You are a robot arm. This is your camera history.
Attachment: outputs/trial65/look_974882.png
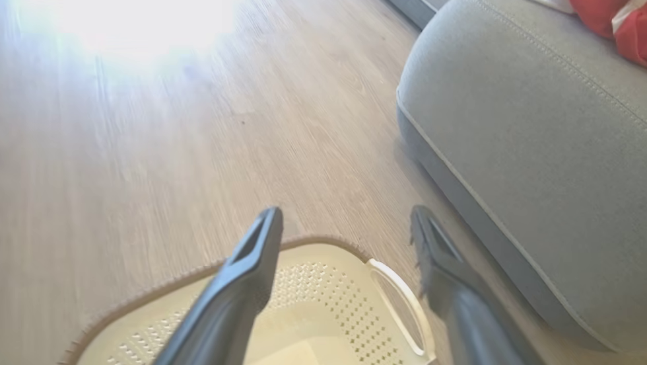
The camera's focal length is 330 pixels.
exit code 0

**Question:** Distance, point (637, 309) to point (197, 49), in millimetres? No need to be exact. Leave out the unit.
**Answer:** 932

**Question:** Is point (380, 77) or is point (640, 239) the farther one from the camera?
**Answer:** point (380, 77)

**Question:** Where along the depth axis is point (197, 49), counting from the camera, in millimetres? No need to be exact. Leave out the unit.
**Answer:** 789

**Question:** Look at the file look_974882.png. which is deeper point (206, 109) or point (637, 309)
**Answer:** point (206, 109)

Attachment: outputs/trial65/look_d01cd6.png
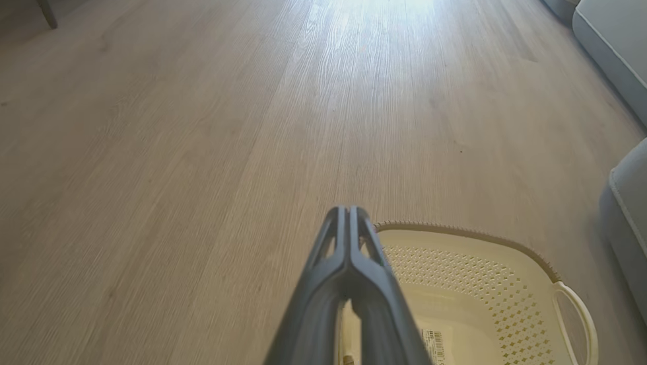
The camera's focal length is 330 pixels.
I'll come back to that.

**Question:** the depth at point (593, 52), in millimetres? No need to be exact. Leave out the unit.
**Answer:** 1211

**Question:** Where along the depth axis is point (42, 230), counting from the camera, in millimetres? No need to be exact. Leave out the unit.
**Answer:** 545

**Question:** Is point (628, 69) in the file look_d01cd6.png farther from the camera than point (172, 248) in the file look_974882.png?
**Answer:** yes

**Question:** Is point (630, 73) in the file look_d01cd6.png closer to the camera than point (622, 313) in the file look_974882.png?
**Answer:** no

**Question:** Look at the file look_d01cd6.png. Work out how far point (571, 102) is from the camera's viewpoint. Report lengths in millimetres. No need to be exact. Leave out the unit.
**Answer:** 1015

